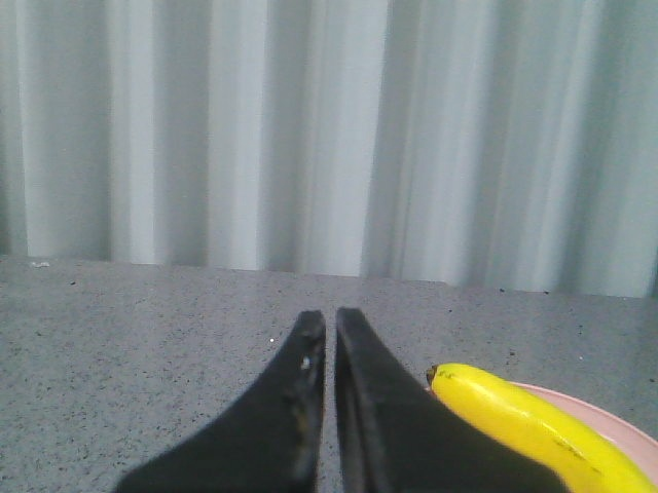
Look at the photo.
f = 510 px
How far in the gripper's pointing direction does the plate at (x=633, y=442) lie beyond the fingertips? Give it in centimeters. About 19.5 centimeters
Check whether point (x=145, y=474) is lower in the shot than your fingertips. Yes
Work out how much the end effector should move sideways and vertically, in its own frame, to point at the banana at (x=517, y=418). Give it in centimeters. Right by 13.1 centimeters, down by 17.4 centimeters
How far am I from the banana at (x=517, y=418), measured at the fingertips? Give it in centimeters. About 28.4 centimeters
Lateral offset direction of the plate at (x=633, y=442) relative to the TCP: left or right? Right
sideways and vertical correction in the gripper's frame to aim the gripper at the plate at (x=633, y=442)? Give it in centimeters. Right by 22.6 centimeters, down by 20.8 centimeters
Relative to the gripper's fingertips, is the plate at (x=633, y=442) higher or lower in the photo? Lower
